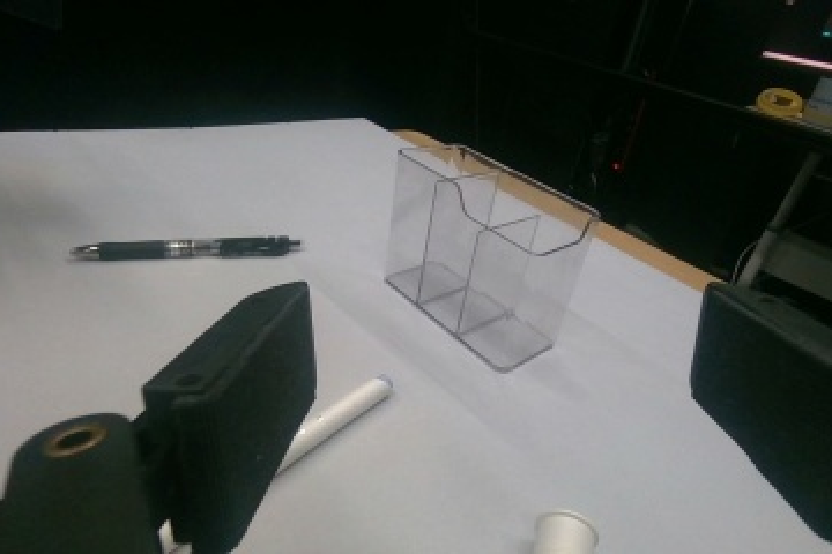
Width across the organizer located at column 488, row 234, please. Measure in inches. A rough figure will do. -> 5 inches
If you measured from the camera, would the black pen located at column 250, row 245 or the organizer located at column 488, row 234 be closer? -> The organizer
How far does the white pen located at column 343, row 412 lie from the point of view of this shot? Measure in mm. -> 251 millimetres
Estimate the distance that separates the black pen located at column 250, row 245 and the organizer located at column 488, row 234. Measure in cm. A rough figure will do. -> 19 centimetres
